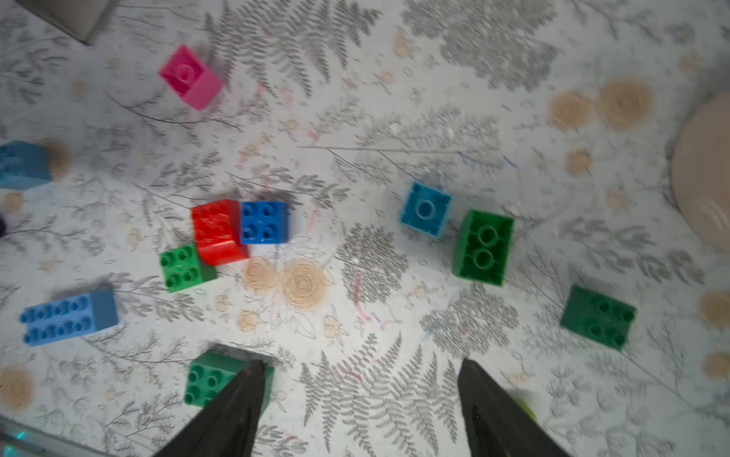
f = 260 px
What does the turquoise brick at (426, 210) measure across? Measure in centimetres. about 3.1 cm
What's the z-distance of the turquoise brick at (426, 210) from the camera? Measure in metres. about 0.189 m
